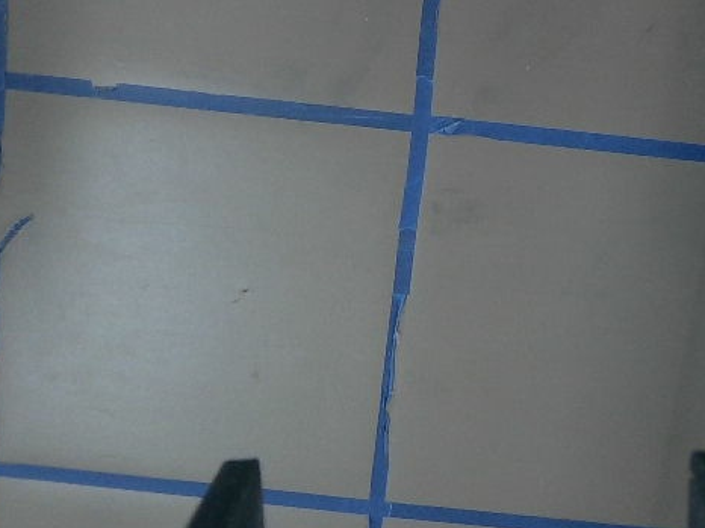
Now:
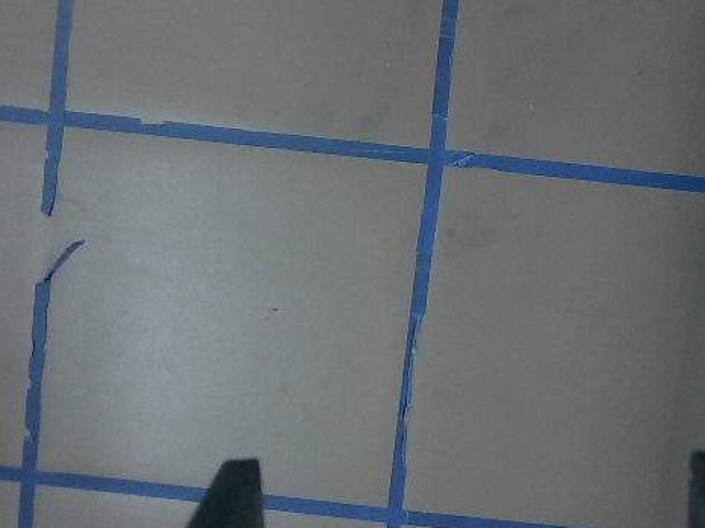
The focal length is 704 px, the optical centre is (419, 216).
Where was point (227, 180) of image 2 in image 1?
[189, 149]
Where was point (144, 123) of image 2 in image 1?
[95, 86]
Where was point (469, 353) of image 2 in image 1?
[457, 337]
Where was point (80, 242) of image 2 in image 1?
[29, 218]
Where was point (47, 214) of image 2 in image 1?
out of view
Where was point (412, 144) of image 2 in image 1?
[394, 109]
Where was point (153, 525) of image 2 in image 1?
[119, 519]
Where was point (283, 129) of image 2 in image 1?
[250, 92]
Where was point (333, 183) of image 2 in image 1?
[307, 153]
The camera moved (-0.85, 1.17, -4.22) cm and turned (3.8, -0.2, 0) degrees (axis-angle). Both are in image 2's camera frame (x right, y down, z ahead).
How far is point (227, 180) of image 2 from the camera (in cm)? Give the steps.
In image 1: (189, 149)
Lens distortion: small
With the camera's turn undone = (189, 149) rotated by (-3.8, 0.2, 0) degrees = (193, 196)
Shift in x = 193 − 227 = -34 px
Pixels from centre = 193 − 419 = -226 px
Depth = (focal length × move right − pixels from centre × move ahead) / shift = (704 × (-0.85) − (-226) × (-4.22)) / (-34) = (-598.4 − 953.72) / (-34) = -1552.12 / (-34) = 45.7 cm
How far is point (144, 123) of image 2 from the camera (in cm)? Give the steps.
In image 1: (95, 86)
Lens distortion: small
With the camera's turn undone = (95, 86) rotated by (-3.8, 0.2, 0) degrees = (101, 134)
Shift in x = 101 − 144 = -43 px
Pixels from centre = 101 − 419 = -318 px
Depth = (focal length × move right − pixels from centre × move ahead) / shift = (704 × (-0.85) − (-318) × (-4.22)) / (-43) = (-598.4 − 1341.96) / (-43) = -1940.36 / (-43) = 45.1 cm
